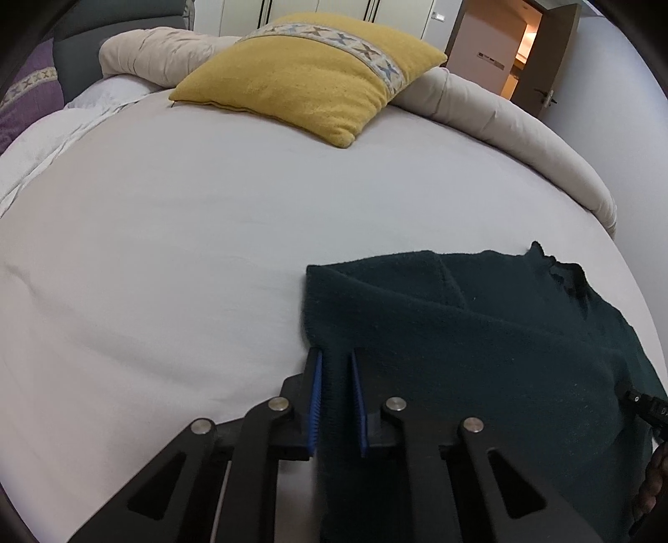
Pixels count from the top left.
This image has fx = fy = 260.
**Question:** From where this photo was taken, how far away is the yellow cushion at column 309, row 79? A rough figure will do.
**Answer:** 28 centimeters.

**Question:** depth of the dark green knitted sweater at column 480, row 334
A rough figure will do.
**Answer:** 13 centimeters.

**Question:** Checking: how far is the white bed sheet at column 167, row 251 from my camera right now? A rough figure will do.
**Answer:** 15 centimeters.

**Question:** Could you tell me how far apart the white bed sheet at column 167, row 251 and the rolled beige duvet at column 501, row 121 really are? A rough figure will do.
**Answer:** 71 centimeters.

